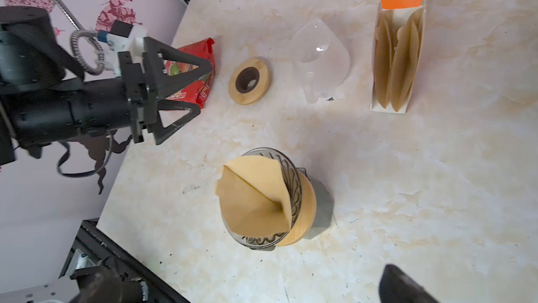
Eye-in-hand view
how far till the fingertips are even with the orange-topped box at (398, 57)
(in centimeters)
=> 30.7 centimeters
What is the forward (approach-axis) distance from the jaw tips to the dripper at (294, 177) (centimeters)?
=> 18.4 centimeters
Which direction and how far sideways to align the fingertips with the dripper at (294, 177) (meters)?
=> right by 0.054 meters
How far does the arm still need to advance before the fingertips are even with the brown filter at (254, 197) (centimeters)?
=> 20.9 centimeters
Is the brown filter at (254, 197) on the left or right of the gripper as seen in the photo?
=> right
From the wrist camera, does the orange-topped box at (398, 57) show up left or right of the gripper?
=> right
